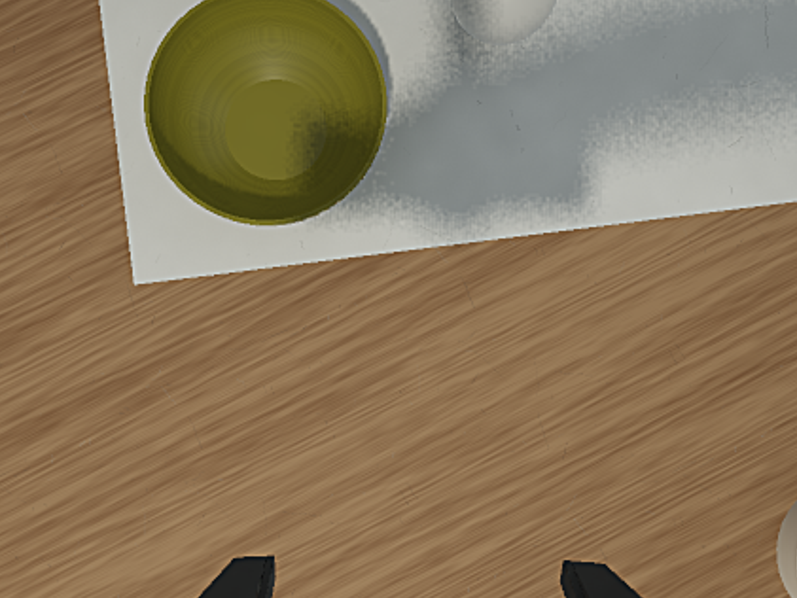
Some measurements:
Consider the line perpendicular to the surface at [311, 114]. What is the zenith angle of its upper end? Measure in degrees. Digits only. 1
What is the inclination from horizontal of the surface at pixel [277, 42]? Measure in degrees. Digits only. 43
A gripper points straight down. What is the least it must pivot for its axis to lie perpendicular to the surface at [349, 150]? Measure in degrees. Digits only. 44
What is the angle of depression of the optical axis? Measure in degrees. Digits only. 85
